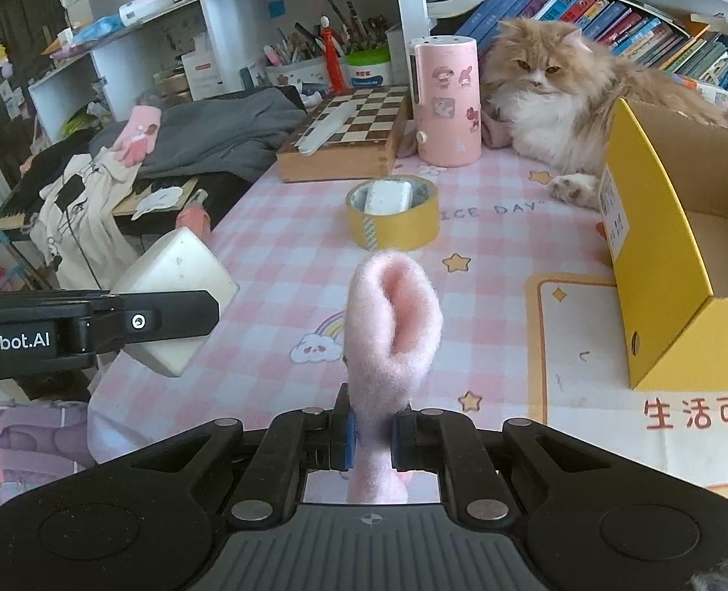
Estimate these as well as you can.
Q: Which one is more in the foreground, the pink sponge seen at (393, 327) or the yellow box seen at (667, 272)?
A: The pink sponge, I think.
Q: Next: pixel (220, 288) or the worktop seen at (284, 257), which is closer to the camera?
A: Pixel (220, 288), I think.
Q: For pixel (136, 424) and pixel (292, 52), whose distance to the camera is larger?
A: Pixel (292, 52) is the farther one.
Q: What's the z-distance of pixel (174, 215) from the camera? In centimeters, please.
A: Somewhere near 51.7 cm.
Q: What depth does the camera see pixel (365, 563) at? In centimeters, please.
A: Around 4.6 cm.
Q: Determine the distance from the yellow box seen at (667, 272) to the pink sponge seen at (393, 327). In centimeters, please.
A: Looks like 20.0 cm.
